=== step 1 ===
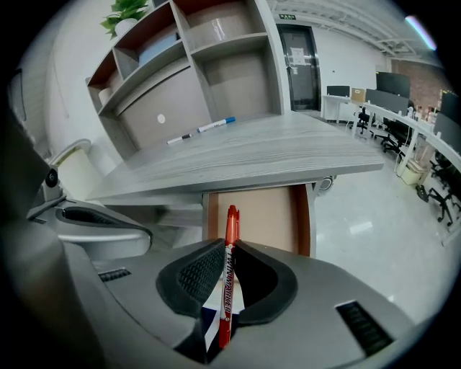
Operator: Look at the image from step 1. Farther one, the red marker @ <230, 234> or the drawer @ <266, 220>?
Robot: The drawer.
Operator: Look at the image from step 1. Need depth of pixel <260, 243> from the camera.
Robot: Approx. 0.204 m.
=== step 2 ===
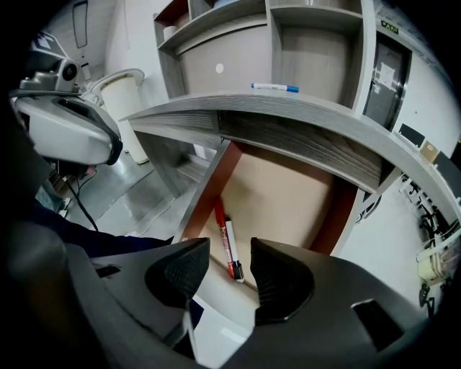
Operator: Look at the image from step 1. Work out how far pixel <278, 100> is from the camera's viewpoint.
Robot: Approx. 0.297 m.
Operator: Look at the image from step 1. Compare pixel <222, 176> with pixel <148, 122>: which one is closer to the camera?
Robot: Pixel <222, 176>.
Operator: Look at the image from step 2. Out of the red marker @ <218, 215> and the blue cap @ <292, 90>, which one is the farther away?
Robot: The blue cap.
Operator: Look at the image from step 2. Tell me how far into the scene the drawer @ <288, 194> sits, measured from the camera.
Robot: Approx. 0.155 m.
